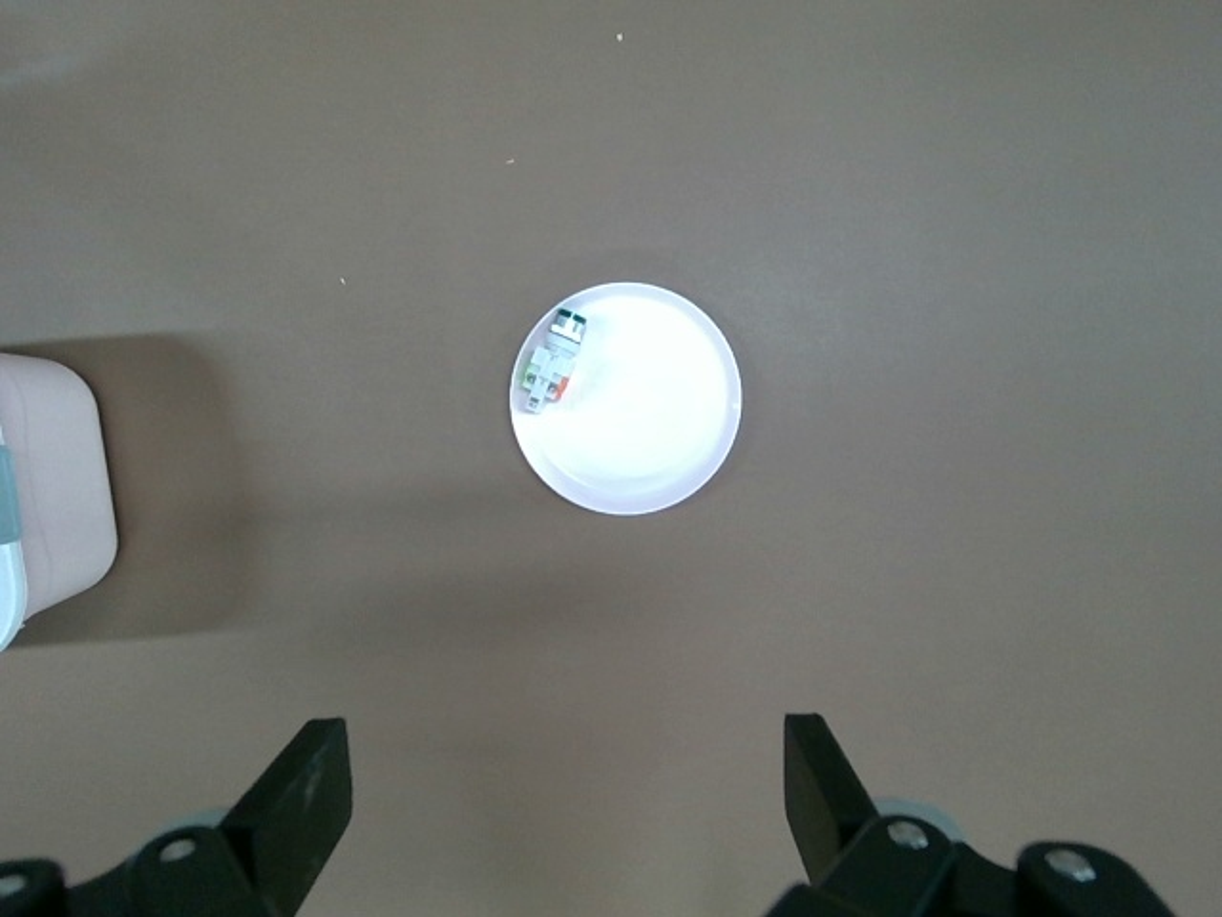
Query: Looking at the plate at pixel <642, 428>, how wide is it in mm?
Result: 184
Query: How far off is the white box at pixel <58, 511> from whoever took this picture in mm?
Result: 543
Query: What's the z-distance of the plate at pixel <642, 428> from the camera in mm?
Result: 606
